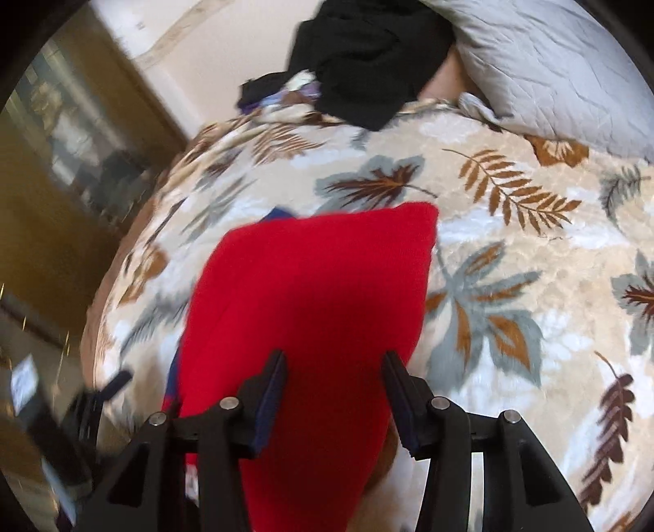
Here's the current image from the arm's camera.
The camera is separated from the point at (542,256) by 17.9 centimeters.
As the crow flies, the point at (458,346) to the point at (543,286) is 10.4 centimeters.
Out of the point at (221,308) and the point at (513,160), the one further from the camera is the point at (513,160).
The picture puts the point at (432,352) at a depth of 17.6 centimeters.
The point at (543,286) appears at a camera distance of 16.7 centimeters.
